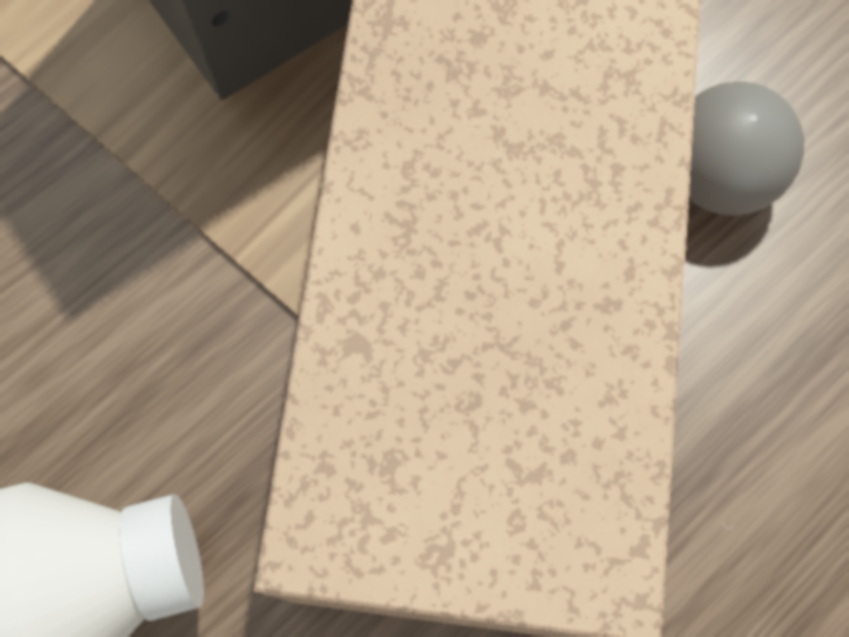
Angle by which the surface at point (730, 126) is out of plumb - 70°
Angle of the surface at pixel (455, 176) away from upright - 90°
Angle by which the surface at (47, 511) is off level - 54°
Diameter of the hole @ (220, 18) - 6 mm
